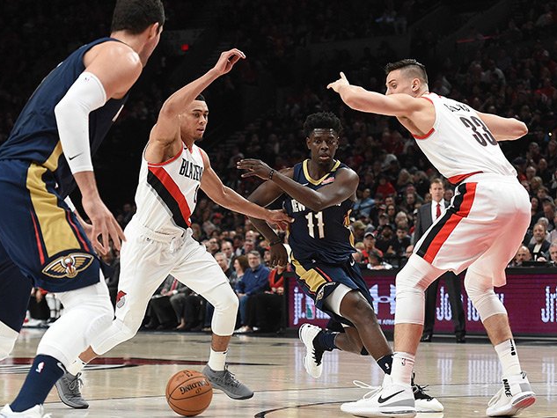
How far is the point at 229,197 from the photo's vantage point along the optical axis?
21.8ft

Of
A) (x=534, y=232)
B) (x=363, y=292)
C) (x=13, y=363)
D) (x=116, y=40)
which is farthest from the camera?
(x=534, y=232)

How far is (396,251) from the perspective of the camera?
14.6 meters

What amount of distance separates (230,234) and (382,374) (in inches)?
359

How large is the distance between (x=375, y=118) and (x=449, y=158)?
16686 mm

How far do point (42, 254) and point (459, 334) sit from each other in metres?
9.32

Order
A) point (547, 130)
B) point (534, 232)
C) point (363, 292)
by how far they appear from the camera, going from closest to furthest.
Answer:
point (363, 292)
point (534, 232)
point (547, 130)

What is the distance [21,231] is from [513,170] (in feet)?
10.1

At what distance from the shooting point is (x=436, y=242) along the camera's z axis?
556cm

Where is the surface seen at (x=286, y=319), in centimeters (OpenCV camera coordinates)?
(12, 170, 1463)

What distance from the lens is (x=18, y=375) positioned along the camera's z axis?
793cm

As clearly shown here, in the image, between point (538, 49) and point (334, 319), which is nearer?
point (334, 319)

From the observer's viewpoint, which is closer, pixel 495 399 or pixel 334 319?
pixel 495 399

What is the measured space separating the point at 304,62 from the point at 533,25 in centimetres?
651

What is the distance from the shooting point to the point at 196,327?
1629 cm

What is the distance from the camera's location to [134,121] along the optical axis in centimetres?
2476

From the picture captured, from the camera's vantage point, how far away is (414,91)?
588 centimetres

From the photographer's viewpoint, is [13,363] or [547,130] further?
[547,130]

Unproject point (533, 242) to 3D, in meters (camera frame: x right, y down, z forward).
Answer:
(3.57, 0.47, 13.36)

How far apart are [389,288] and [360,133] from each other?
330 inches

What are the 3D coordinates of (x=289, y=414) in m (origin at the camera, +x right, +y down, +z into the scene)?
(0.06, 1.17, 5.40)

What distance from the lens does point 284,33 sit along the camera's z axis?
27.0 metres

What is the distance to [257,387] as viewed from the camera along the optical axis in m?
7.04
